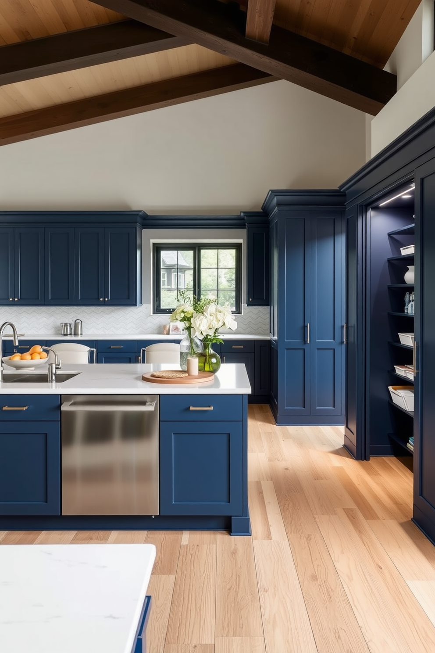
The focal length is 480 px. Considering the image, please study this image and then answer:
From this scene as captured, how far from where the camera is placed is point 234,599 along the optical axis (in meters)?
2.22

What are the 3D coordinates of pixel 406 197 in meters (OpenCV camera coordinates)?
(1.51, -1.03, 3.83)

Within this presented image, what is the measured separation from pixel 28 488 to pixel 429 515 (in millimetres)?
2368

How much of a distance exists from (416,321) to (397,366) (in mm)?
1228

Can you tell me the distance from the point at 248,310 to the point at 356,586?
4.65 metres

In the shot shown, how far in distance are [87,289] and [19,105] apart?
2.32 metres

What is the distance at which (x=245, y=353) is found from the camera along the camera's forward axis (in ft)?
20.2

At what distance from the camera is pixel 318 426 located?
5.38 metres

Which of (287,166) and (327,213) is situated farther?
(287,166)

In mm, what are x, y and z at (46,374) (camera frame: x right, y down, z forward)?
(-1188, 333, 3314)

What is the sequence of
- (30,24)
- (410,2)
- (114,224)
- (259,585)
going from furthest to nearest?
1. (114,224)
2. (30,24)
3. (410,2)
4. (259,585)

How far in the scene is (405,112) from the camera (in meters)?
3.44

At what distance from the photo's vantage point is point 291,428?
526 centimetres

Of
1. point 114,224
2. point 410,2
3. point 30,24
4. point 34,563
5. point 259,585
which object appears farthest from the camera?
point 114,224

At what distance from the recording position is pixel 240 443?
2.81m

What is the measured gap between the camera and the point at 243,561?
8.35 ft

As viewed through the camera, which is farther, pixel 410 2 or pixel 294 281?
pixel 294 281

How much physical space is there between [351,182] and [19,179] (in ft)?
15.5

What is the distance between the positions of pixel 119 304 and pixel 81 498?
3768mm

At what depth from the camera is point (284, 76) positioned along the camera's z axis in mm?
3977

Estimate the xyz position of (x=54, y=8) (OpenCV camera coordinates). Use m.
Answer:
(-1.30, -2.54, 3.83)

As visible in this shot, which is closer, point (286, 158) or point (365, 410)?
point (365, 410)

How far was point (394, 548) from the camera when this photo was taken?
2.68 metres
